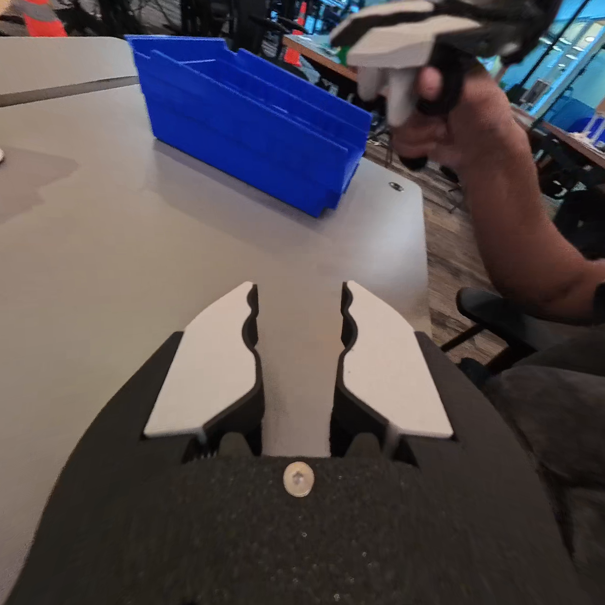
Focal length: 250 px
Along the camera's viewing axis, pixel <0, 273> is 0.191 m out.
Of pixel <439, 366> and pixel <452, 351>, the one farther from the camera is pixel <452, 351>.
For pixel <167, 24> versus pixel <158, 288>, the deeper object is pixel <167, 24>.
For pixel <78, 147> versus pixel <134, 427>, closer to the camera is pixel <134, 427>.
